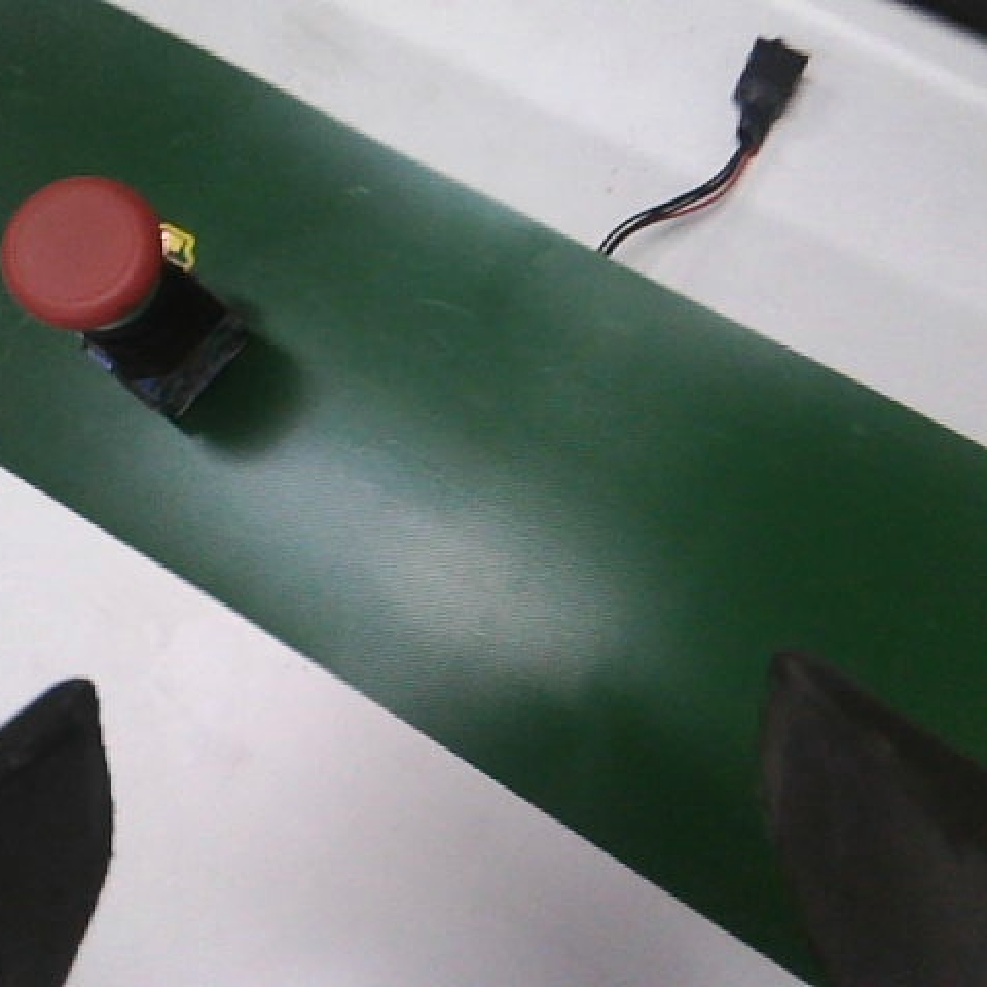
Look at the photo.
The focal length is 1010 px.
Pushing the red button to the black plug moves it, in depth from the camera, farther
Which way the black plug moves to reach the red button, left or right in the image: left.
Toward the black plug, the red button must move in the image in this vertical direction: up.
